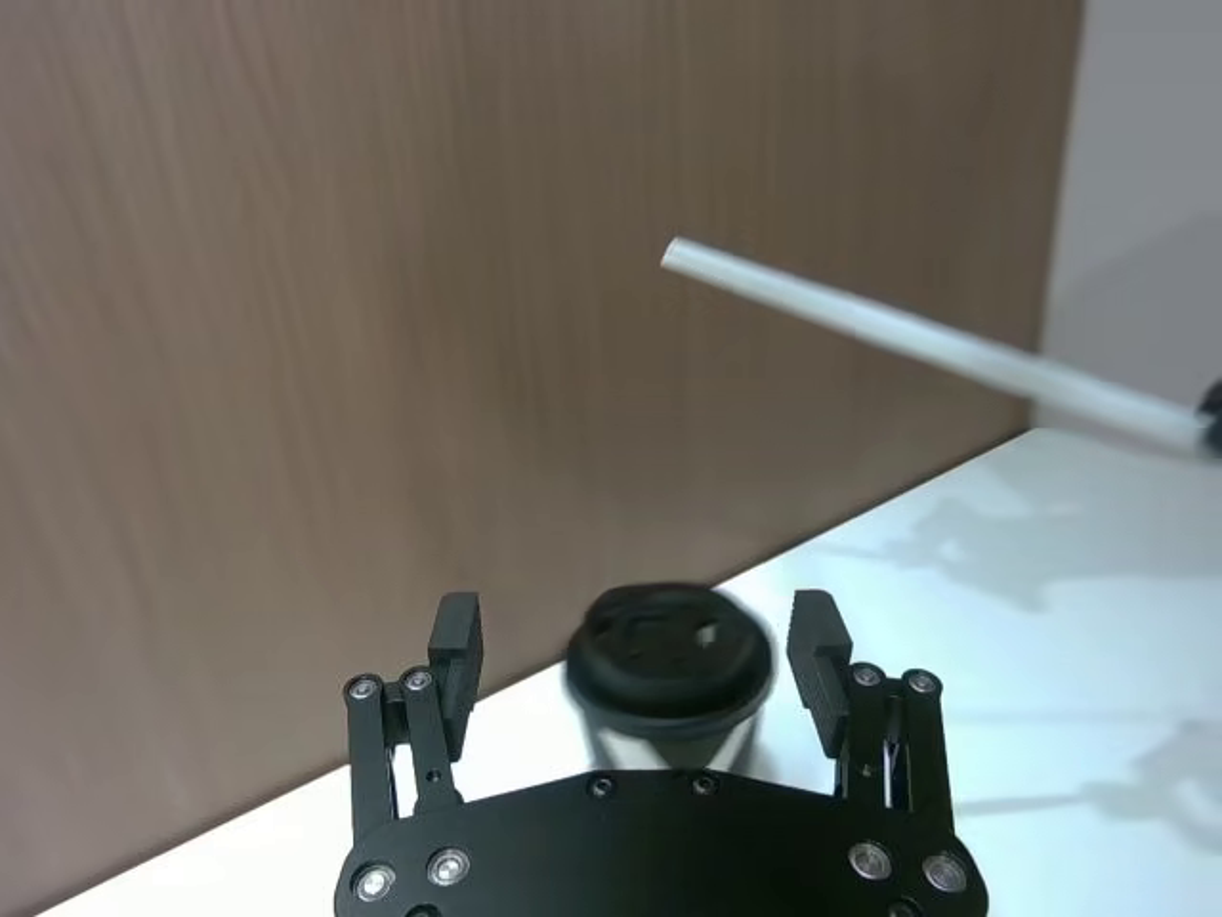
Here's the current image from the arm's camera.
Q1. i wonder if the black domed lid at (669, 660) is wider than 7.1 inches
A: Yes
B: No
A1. B

